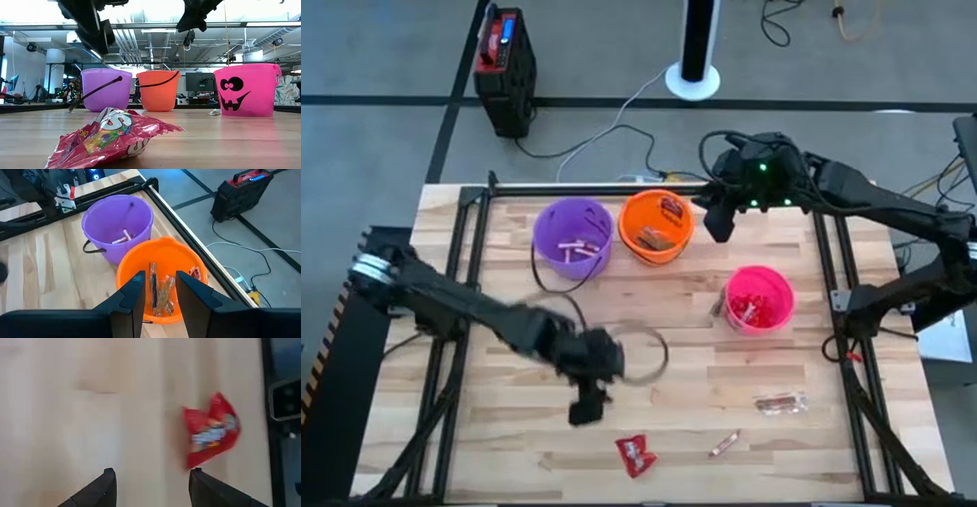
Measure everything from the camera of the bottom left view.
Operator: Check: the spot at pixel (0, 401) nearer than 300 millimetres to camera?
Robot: yes
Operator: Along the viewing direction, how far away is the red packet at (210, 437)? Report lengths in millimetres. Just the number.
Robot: 239
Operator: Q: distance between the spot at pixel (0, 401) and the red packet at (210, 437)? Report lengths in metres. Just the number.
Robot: 0.202
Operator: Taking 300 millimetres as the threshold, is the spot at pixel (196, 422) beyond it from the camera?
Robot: no
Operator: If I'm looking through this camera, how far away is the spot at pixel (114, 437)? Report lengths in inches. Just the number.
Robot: 8.5
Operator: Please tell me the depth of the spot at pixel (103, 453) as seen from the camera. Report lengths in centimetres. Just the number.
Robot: 20.9
